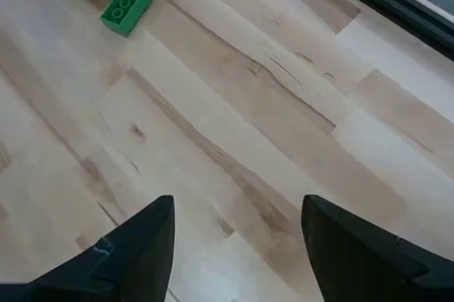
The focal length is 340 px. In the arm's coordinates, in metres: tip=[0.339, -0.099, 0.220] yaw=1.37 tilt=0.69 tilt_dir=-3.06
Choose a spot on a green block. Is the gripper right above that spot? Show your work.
Green block: pixel (130, 3)
Going straight down, the gripper lands at: (281, 244)
Offset right in the picture ~ -0.159 m
Offset up in the picture ~ 0.278 m
Picture right, in the arm's axes = (cos(yaw), sin(yaw)) = (cos(1.37), sin(1.37)) = (0.199, 0.980)
Picture up, in the arm's axes = (-sin(yaw), cos(yaw)) = (-0.980, 0.199)
Move = offset right * picture right + offset up * picture up = -0.159 * (0.199, 0.980) + 0.278 * (-0.980, 0.199) = (-0.304, -0.100) m
Target = tip + move = (0.339, -0.099) + (-0.304, -0.100) = (0.035, -0.199) m
Distance to move = sqrt((-0.304)**2 + (-0.100)**2) = 0.320 m
Lined up (within 0.02 m)? 0.320 >= 0.02, so no
